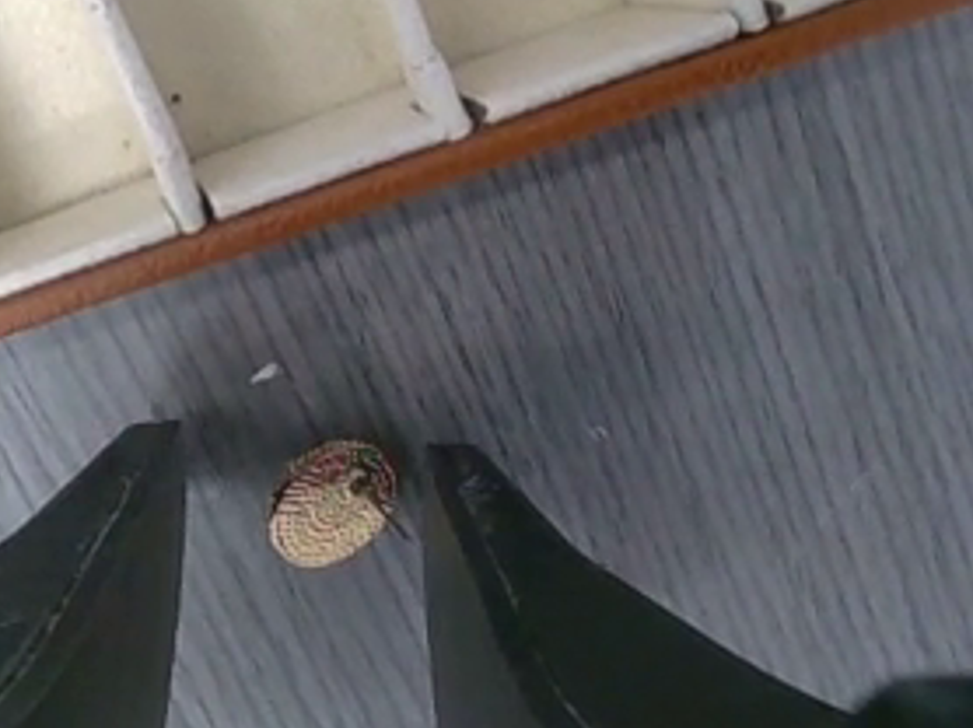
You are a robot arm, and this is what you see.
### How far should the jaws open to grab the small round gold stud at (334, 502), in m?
0.014 m.

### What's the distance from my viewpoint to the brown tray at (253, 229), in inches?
4.6 in.

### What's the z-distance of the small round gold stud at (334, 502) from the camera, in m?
0.146 m.

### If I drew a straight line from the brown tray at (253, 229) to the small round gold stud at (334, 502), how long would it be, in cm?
4.0 cm.

